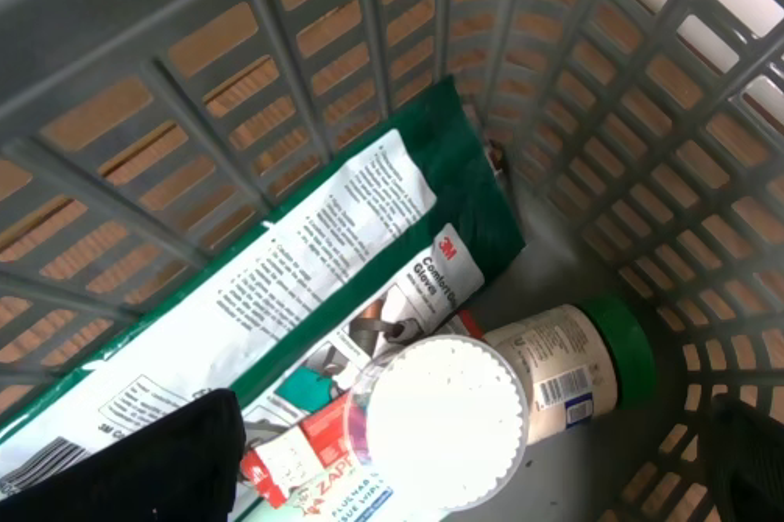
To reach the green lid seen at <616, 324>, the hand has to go right.
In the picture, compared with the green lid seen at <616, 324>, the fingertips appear lower.
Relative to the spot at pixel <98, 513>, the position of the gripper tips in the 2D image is higher.
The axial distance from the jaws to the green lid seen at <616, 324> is 0.166 metres.
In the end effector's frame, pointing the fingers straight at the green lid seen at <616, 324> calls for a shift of 0.086 metres to the right and 0.095 metres down.
